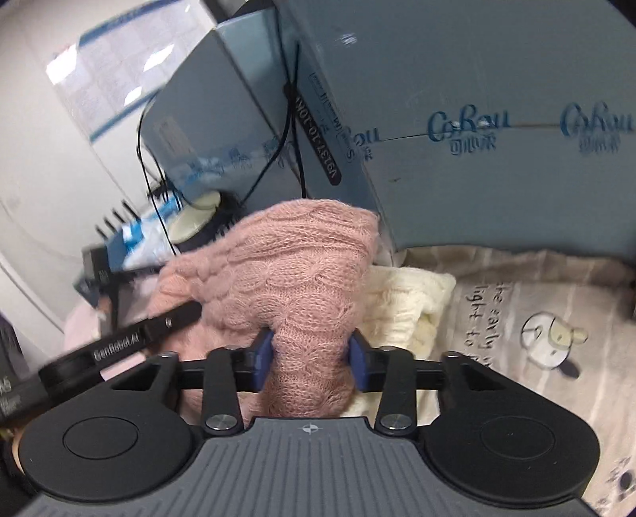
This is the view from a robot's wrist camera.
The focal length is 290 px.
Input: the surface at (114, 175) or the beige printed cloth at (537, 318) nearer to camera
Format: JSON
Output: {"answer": "beige printed cloth at (537, 318)"}
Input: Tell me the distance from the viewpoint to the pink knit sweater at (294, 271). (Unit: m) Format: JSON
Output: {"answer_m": 0.138}
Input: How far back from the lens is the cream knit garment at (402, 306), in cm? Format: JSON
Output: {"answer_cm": 17.6}
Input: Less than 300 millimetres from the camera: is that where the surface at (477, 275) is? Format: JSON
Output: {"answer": true}
